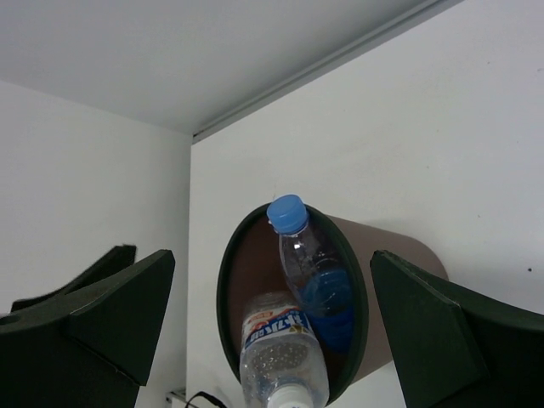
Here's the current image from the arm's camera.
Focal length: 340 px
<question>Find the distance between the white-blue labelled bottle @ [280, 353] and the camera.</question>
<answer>25.3 centimetres</answer>
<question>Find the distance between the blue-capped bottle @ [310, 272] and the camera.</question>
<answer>31.0 centimetres</answer>
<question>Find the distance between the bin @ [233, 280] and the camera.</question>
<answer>39.9 centimetres</answer>
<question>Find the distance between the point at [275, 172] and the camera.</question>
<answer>70.9 centimetres</answer>
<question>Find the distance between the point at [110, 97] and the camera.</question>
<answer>85.4 centimetres</answer>
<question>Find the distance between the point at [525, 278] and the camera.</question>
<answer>37.9 centimetres</answer>
